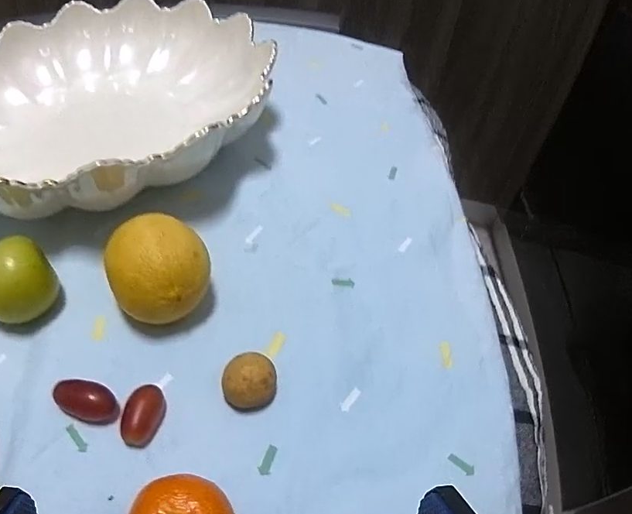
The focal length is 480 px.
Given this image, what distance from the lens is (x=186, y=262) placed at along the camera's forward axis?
22.3 centimetres

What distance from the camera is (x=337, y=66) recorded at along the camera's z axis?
0.456m

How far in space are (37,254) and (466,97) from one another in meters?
0.765

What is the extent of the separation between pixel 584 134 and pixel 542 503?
0.657m

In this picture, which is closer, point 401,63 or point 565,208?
point 401,63

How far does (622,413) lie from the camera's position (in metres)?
0.543

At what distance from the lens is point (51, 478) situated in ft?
0.594

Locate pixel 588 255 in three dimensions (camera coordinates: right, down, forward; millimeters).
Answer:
(436, -25, 678)

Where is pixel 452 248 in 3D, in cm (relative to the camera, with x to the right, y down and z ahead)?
(9.1, -0.8, 31.0)

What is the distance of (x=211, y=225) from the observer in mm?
298

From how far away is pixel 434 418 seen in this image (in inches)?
9.18

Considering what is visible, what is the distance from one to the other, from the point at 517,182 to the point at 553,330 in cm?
30.6

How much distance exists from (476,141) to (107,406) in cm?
83.6

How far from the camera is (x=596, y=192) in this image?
2.162 feet

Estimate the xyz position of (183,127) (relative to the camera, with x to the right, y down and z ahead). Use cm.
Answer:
(-9.9, -10.5, 35.7)

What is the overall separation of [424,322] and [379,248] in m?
0.057

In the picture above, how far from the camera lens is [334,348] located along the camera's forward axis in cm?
25.3

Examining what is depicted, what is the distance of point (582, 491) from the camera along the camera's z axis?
0.576m

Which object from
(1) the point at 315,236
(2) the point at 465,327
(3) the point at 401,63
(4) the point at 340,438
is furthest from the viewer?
(3) the point at 401,63

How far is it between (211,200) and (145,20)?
0.226 meters

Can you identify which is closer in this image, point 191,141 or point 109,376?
point 109,376

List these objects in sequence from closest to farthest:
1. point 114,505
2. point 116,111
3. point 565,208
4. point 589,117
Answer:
point 114,505
point 116,111
point 589,117
point 565,208

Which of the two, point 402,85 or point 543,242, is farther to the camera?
point 543,242
